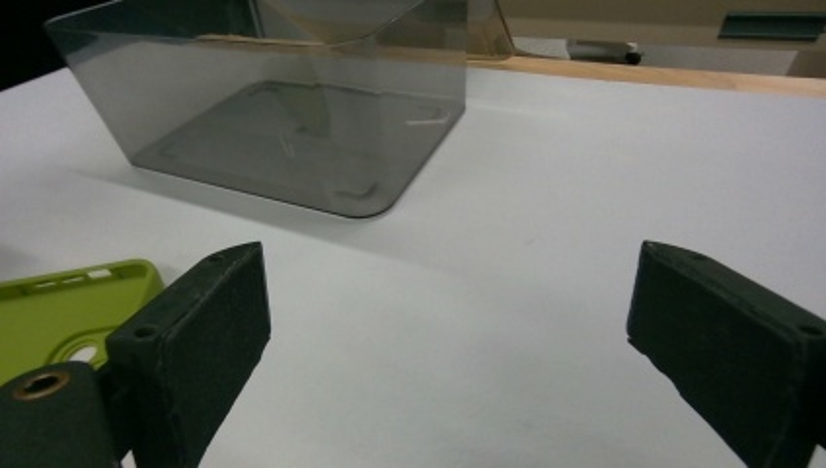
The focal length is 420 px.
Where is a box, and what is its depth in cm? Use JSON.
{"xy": [287, 102], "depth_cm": 20.8}
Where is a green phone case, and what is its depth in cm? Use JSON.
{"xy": [65, 307], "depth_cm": 20.7}
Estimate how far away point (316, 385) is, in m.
0.17
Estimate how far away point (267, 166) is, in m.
0.25
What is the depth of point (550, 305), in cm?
19.0
